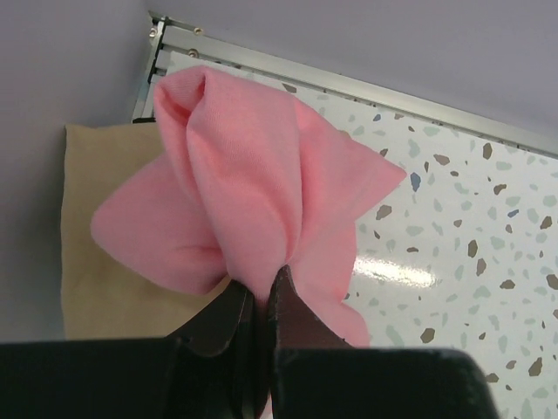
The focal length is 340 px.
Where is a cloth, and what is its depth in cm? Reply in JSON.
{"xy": [258, 188], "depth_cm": 11.7}
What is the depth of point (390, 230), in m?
0.379
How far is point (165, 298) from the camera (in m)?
0.282
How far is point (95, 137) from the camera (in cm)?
27.9
